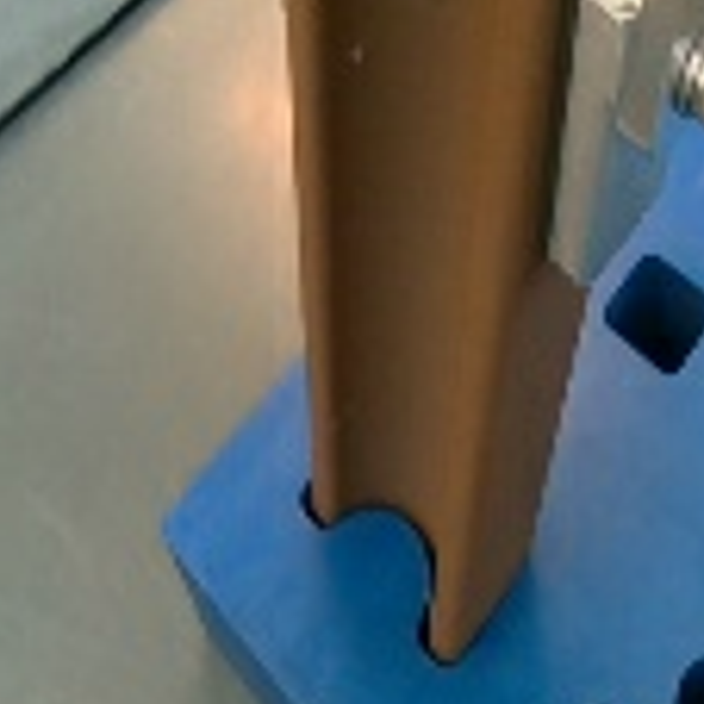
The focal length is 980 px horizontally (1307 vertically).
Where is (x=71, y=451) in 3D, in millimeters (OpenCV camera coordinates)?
(-86, 23, 306)

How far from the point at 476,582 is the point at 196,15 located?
0.25 metres

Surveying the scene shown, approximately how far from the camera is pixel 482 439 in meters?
0.16

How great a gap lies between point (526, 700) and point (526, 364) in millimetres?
81

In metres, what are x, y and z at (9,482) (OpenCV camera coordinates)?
(-0.104, 0.030, 0.304)

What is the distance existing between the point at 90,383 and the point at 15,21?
12.2cm

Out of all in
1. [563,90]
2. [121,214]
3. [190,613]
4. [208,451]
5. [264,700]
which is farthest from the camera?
[121,214]

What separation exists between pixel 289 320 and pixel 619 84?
0.22 m

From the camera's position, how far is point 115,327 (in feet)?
1.06

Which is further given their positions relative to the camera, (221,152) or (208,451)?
(221,152)

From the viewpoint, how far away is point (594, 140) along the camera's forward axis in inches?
4.30

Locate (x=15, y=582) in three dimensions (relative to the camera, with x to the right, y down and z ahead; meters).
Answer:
(-0.097, 0.050, 0.289)

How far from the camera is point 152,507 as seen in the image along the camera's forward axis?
0.967ft

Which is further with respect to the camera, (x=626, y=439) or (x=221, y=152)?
(x=221, y=152)

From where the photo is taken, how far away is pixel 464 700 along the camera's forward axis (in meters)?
0.21

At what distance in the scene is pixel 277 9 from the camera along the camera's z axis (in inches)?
15.20

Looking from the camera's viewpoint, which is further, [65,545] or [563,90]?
[65,545]

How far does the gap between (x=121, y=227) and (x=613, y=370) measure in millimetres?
183

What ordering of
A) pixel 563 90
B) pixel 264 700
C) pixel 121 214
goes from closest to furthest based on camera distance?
pixel 563 90 < pixel 264 700 < pixel 121 214

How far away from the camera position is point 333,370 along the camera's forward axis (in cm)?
18.7

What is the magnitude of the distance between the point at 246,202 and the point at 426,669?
167mm

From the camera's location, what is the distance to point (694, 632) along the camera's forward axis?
20.9 cm

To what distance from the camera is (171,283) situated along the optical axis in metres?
0.33
